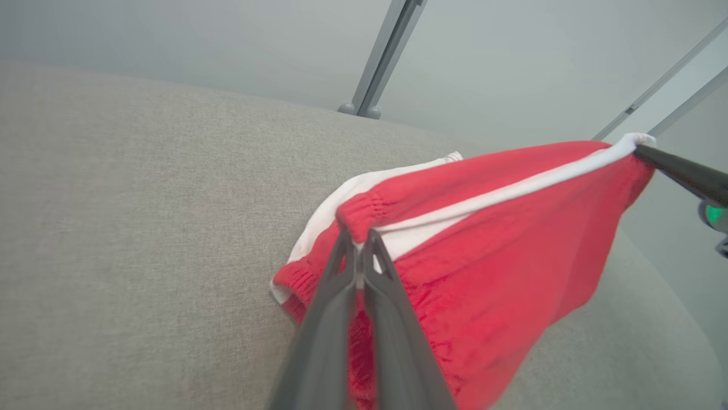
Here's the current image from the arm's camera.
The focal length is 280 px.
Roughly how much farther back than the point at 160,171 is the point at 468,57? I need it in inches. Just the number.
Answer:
18.1
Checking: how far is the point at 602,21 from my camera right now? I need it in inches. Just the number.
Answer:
26.1
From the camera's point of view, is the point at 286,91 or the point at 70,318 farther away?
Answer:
point at 286,91
